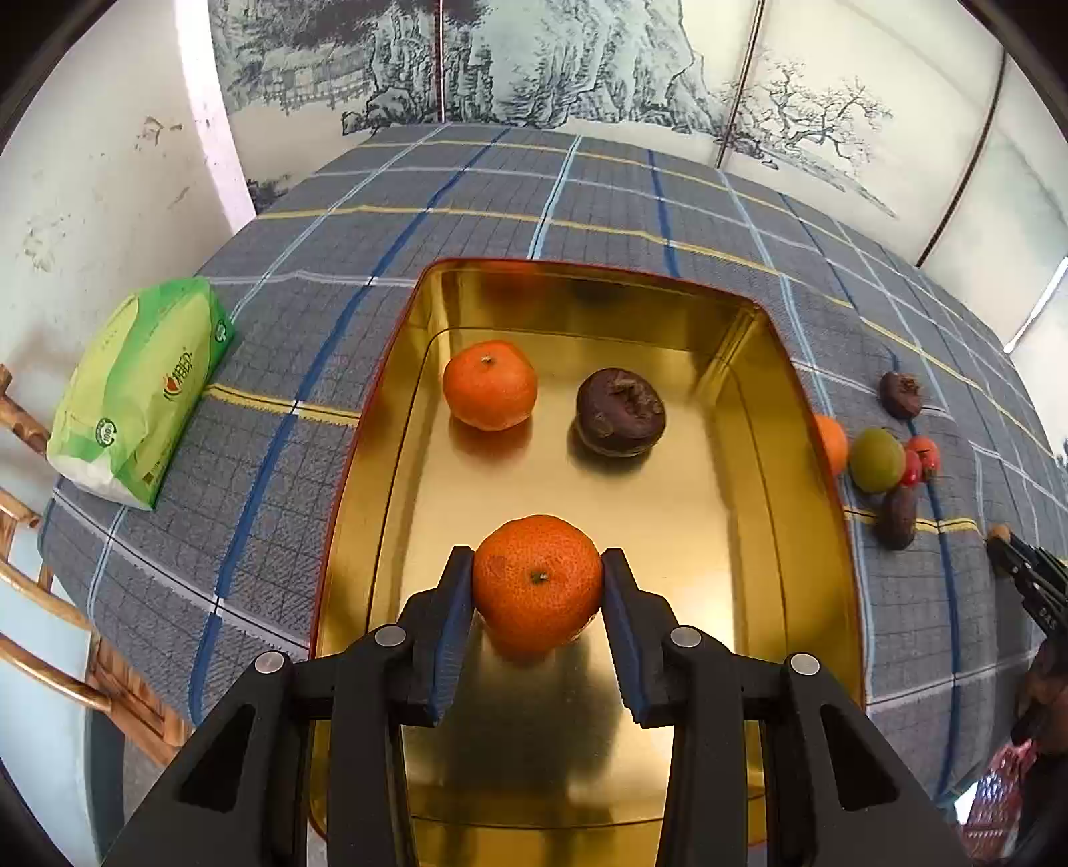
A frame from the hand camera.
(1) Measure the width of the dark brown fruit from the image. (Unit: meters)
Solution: 0.041
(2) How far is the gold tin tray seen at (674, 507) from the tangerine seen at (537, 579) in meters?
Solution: 0.097
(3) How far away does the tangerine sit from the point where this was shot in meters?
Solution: 0.103
